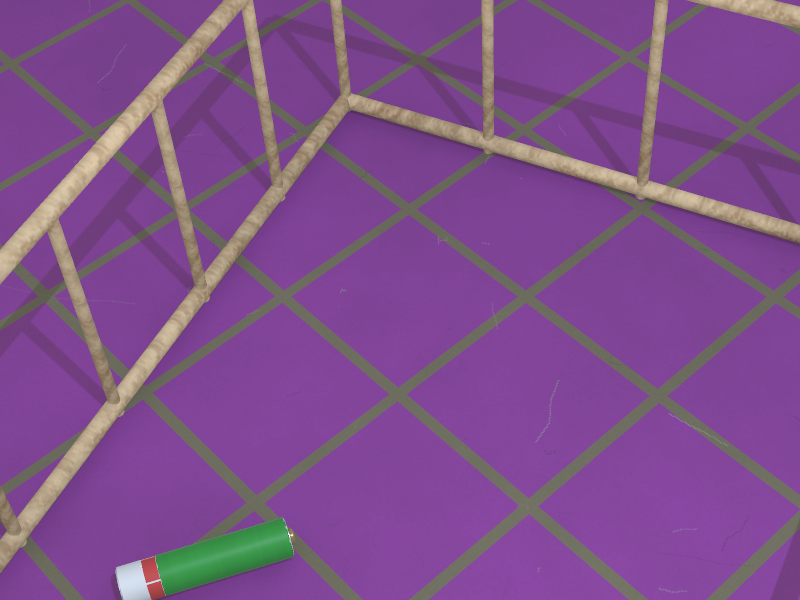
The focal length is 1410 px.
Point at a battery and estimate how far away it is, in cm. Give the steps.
Position in the image: (206, 561)
Opposite edges: (119, 587), (293, 535)
Size in pixels = √((293 − 119)² + (587 − 535)²) = 182 px
Real size ≈ 4.5 cm
Depth = focal length × real size ÷ size in pixels = 1410 × 4.5 ÷ 182 = 34.9 cm
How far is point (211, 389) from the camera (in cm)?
40.0
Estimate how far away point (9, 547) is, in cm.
36.3
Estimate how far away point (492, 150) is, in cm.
45.3
